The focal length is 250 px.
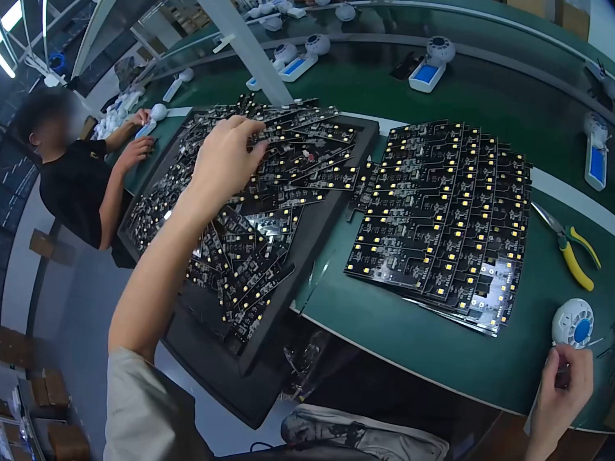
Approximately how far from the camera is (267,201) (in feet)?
1.238

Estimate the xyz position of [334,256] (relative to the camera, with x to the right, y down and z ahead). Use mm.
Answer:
(35, 35, 332)

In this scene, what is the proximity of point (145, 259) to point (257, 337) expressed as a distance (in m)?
0.172

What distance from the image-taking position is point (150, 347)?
227 mm

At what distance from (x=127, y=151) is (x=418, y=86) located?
2.688 ft

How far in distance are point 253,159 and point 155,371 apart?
276 millimetres

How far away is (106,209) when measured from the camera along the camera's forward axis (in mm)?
605

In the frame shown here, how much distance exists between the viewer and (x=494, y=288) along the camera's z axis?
8.50 inches

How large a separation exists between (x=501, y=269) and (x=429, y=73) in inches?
15.00

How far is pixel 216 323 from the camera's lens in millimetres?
350

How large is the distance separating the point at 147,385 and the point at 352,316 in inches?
9.69

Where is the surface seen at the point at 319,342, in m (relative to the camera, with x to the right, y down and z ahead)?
(0.028, 0.247, 0.522)

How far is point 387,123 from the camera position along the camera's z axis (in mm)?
374

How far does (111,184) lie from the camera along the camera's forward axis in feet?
2.030

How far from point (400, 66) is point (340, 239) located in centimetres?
40.2

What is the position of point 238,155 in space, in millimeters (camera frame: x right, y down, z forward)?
(-80, -87, 278)

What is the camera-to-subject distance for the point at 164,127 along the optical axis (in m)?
0.728

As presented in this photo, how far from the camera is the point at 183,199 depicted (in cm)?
26.5
